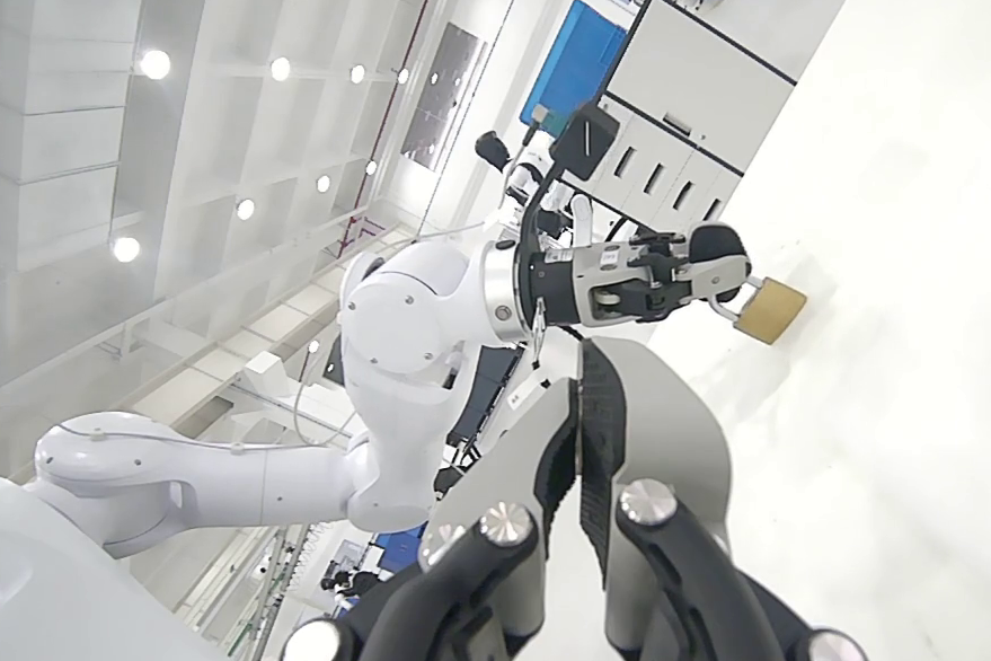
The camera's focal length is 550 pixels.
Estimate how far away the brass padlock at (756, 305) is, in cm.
38.2
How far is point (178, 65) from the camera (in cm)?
334.6
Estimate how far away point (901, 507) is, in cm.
22.6
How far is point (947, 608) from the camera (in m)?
0.188
